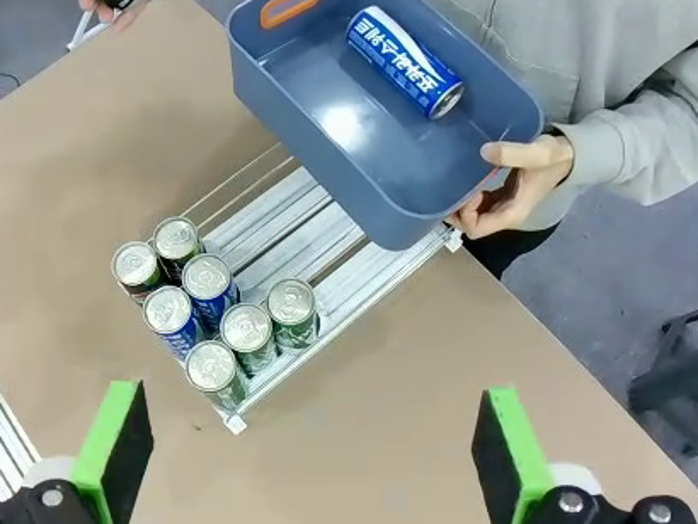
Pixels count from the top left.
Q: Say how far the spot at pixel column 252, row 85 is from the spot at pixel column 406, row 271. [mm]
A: 325
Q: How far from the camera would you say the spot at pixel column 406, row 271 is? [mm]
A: 785
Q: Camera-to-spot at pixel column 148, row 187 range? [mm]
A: 821
